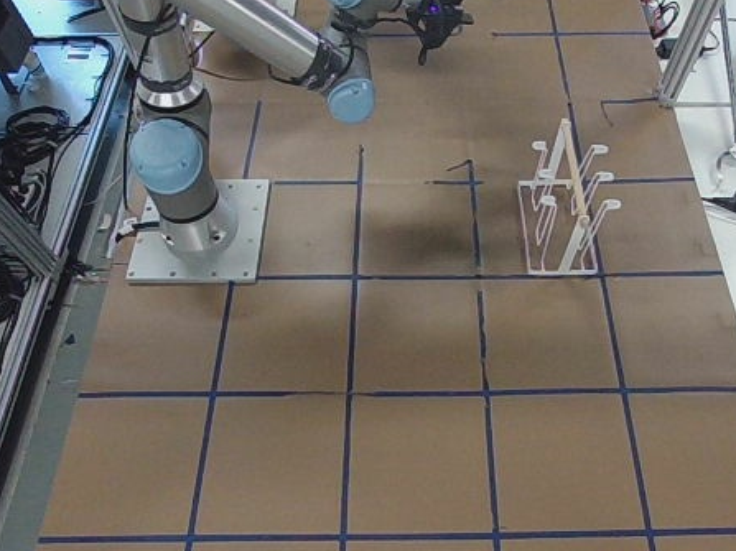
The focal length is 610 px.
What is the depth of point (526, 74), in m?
1.46
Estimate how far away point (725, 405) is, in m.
1.04
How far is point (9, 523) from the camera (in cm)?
173.6
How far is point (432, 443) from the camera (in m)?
1.02
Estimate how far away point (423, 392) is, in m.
1.06
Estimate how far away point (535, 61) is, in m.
1.49
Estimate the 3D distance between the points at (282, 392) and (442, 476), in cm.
31.2
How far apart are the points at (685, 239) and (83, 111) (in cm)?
222.0
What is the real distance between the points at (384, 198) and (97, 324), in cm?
60.8
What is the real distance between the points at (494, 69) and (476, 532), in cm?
106.9
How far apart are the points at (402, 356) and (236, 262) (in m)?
0.38
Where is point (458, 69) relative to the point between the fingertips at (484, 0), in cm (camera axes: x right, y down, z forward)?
-2.3, -0.6, 34.5
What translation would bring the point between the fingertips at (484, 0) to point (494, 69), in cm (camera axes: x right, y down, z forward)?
6.5, -0.5, 34.3
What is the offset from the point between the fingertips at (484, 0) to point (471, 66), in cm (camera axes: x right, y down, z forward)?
1.0, -1.7, 35.3
